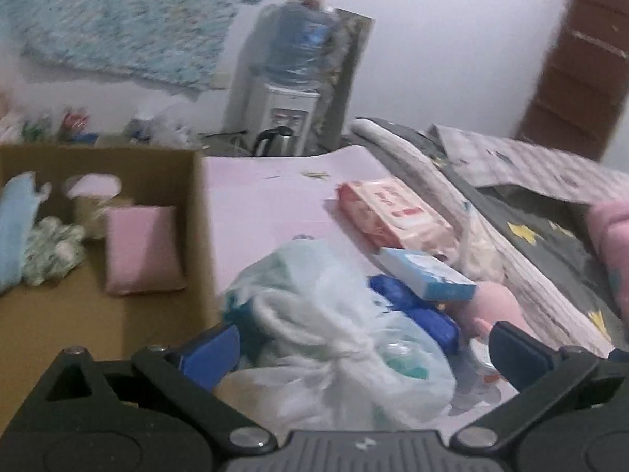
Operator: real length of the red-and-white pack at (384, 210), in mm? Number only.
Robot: 187
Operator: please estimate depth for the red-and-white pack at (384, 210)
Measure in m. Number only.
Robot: 0.576
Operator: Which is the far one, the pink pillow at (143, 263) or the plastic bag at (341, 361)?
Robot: pink pillow
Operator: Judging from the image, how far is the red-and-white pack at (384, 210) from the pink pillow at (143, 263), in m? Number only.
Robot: 0.349
